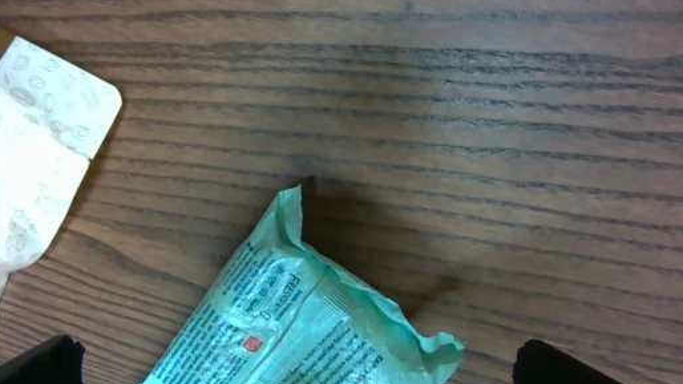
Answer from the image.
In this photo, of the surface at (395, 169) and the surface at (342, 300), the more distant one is the surface at (395, 169).
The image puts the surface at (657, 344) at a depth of 152 mm.
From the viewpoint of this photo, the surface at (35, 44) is 159 mm away.
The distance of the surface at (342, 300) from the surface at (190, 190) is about 74 mm.
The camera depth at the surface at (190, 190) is 161 mm.
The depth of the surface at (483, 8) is 143 mm.
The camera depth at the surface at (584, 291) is 151 mm.
